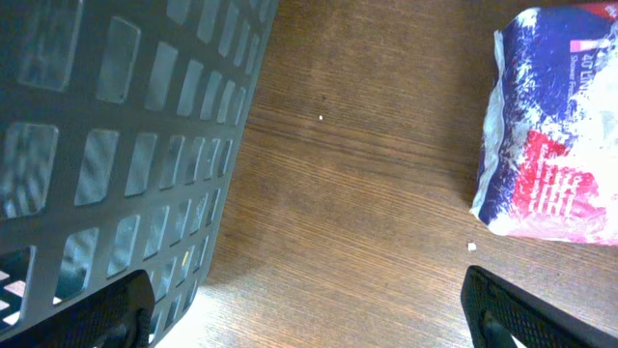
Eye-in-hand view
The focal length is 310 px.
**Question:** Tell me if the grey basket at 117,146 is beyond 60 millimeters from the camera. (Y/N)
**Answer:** Y

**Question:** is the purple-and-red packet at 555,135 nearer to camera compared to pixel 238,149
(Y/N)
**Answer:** Y

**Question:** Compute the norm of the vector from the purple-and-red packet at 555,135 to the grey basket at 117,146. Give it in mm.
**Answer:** 214 millimeters

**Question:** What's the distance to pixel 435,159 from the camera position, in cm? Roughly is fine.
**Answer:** 24 centimeters

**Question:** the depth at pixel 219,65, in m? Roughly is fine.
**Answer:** 0.18 meters

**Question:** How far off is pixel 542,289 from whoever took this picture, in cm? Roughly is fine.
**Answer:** 23 centimeters

